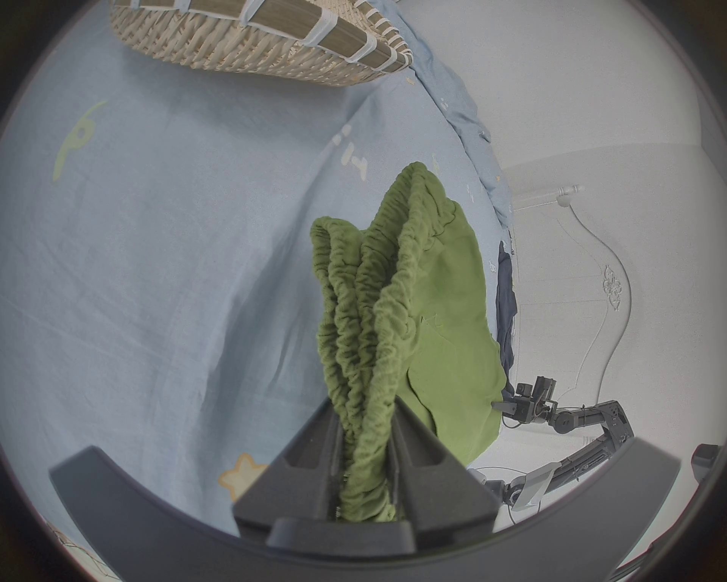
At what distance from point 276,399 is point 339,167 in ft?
0.545

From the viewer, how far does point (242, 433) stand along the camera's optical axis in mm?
81

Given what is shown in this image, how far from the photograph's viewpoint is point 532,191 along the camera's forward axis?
1.048m

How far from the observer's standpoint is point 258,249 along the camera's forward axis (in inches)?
3.76

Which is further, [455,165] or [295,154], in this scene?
[455,165]

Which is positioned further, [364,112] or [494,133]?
[494,133]

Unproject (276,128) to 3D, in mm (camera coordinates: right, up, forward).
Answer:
(-58, 109, 101)

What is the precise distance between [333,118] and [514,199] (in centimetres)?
152.8

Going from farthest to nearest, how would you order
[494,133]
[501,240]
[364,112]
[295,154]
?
1. [494,133]
2. [501,240]
3. [364,112]
4. [295,154]

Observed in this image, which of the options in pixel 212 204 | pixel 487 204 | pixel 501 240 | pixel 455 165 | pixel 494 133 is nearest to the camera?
pixel 212 204

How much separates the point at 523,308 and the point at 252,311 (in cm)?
116.9

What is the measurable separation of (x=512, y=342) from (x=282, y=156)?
43.62 inches

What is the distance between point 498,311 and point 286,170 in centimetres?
68.2

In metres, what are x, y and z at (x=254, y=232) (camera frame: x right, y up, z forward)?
(-0.058, 0.032, 0.094)

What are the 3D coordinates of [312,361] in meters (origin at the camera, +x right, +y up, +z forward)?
(-0.031, -0.043, 0.115)

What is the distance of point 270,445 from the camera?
0.294ft

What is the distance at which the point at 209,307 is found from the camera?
0.078m

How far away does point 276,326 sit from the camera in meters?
0.102

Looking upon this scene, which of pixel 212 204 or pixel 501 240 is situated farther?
pixel 501 240

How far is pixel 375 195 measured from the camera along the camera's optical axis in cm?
16.6

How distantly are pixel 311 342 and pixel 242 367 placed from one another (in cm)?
4.3

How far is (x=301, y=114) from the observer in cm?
11.3

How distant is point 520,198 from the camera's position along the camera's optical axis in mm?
1050
